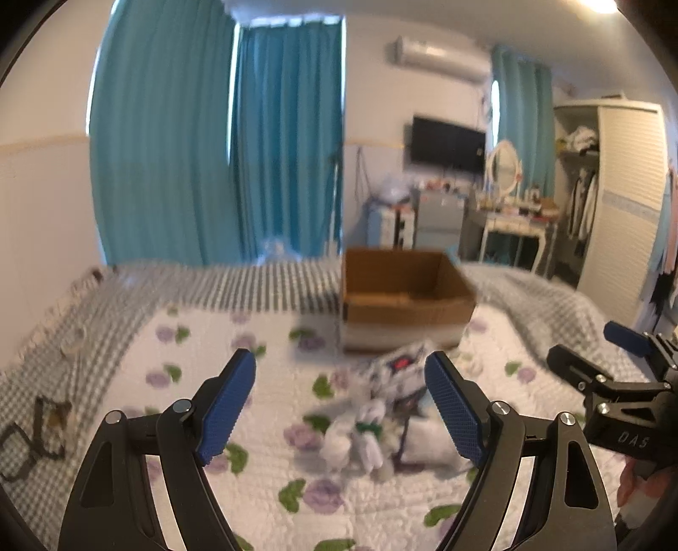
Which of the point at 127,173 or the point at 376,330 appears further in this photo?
the point at 127,173

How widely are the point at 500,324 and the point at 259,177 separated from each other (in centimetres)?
207.5

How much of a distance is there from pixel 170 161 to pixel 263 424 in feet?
4.324

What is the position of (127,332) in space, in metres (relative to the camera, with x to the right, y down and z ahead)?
(-0.382, 0.087, 0.364)

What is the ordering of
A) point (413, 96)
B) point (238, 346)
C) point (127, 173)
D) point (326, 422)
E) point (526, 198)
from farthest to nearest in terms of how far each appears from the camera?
point (526, 198) > point (413, 96) > point (127, 173) > point (238, 346) > point (326, 422)

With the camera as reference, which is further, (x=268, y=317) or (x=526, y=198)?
(x=526, y=198)

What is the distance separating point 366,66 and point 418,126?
0.690m

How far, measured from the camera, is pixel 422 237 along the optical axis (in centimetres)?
183.8

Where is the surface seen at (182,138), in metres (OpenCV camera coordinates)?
(-0.838, -0.804, 1.083)

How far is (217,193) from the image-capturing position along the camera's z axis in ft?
5.420

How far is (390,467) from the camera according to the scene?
0.818ft

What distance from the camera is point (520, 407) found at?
0.301m

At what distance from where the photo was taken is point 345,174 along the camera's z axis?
200.8 centimetres

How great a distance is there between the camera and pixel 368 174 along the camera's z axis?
6.566ft

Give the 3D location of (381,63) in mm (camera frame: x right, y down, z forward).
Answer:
(382, -1850, 1575)

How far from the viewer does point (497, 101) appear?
162.0 cm

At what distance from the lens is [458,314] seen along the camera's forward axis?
1.238 ft

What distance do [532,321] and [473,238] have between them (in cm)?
180.2

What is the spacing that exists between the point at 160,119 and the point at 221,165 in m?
0.837

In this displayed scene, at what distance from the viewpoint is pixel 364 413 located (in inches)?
10.41

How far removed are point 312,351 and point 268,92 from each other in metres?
2.209

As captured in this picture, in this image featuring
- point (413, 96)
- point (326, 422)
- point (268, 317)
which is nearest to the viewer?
point (326, 422)
